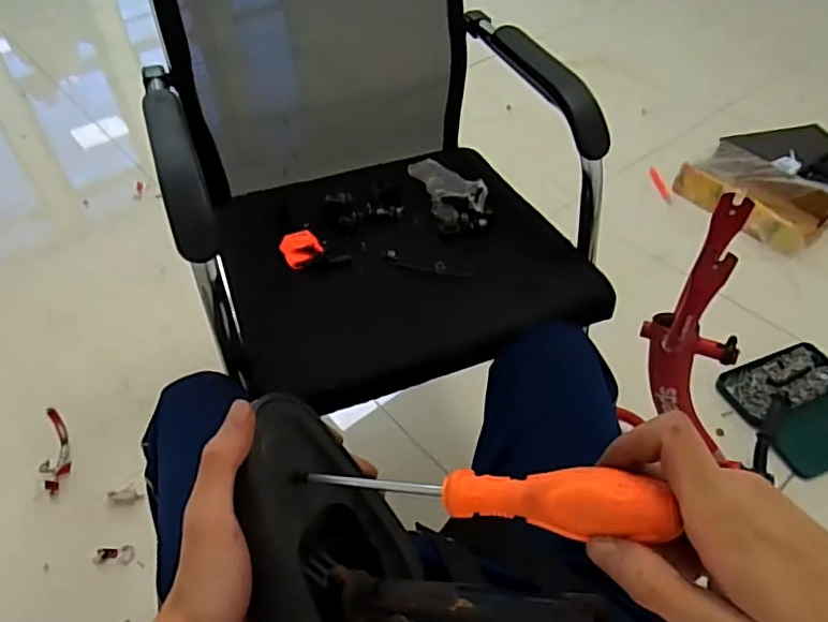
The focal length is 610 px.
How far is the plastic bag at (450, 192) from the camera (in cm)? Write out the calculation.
Edge pixels: (428, 158), (470, 233)
Real size ~ 13.0 cm
Size in pixels = sqrt((470 - 428)**2 + (233 - 158)**2) = 86 px
Depth = focal length * real size / size in pixels = 610 * 13.0 / 86 = 92.2 cm
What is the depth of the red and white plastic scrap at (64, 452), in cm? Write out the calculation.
Edge pixels: (60, 414), (49, 495)
Real size ~ 15.5 cm
Size in pixels = sqrt((60 - 49)**2 + (495 - 414)**2) = 82 px
Depth = focal length * real size / size in pixels = 610 * 15.5 / 82 = 115.3 cm
